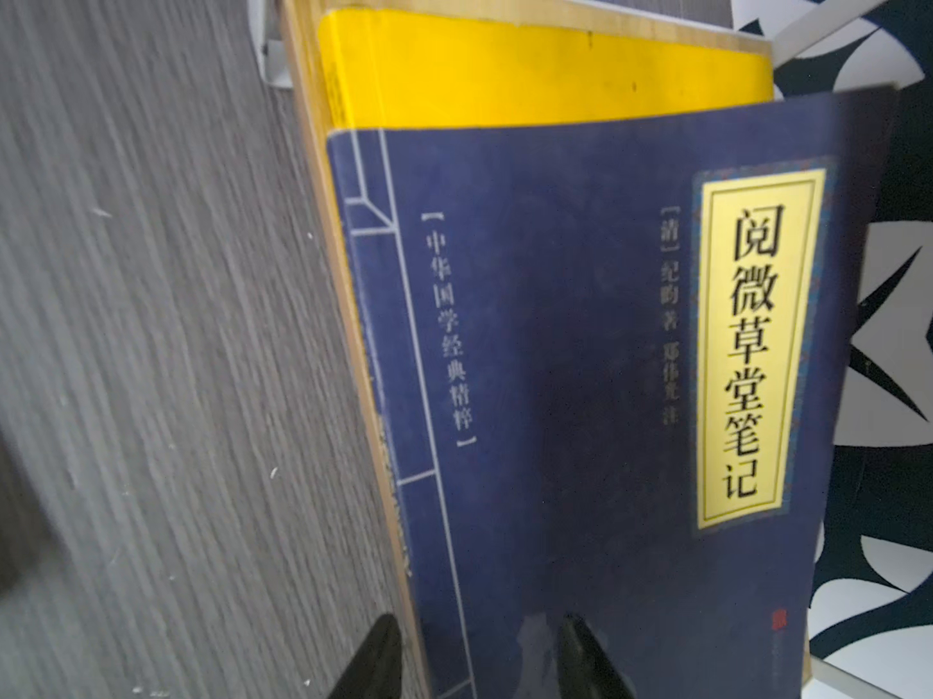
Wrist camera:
### Report the distance the plain yellow book at (529, 72) lies ahead of the fingertips along the gripper's heading. Report lengths in centimetres.
6.7 cm

### What lateral correction lines the TCP up with the long yellow label at (760, 347), in centimetres?
8.0 cm right

### What forward advance puts the fingertips level with the long yellow label at (760, 347), in centimetres?
5.1 cm

### Please state the horizontal and vertical adjustment that aligns the gripper's axis with the plain yellow book at (529, 72). Report lengths in centimetres.
1.4 cm right, then 10.5 cm up

### in my own camera frame should I move up or down so I'm pointing straight at the long yellow label at (760, 347)
up

